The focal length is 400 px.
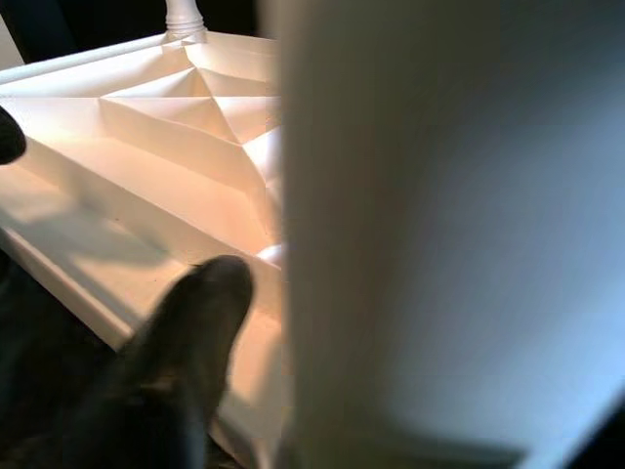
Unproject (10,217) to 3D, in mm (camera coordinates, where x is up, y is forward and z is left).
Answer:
(7, 215, 166)

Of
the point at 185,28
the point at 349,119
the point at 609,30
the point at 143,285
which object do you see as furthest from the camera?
the point at 185,28

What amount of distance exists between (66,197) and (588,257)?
0.255 metres

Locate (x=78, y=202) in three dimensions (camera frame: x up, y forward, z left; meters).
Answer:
(0.015, 0.227, 0.135)

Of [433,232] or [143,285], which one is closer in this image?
[433,232]

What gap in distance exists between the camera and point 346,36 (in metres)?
0.082

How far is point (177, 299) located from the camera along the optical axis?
80mm

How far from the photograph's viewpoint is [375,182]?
2.55 inches

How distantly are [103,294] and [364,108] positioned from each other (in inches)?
5.88

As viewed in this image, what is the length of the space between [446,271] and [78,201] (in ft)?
0.739

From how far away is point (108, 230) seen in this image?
0.204 meters

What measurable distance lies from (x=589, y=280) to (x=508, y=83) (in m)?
0.036

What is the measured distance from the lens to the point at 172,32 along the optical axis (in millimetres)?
429

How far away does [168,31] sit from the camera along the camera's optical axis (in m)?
0.432

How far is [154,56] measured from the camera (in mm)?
403

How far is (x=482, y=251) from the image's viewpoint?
0.219 feet

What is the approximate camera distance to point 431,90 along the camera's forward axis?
5.7cm

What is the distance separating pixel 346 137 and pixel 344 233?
0.054 ft

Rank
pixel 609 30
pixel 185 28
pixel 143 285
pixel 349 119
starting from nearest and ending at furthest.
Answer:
1. pixel 609 30
2. pixel 349 119
3. pixel 143 285
4. pixel 185 28

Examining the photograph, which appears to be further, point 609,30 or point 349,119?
point 349,119

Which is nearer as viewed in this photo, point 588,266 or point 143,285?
point 588,266

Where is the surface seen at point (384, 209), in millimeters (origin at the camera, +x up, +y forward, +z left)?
(3, 66, -12)
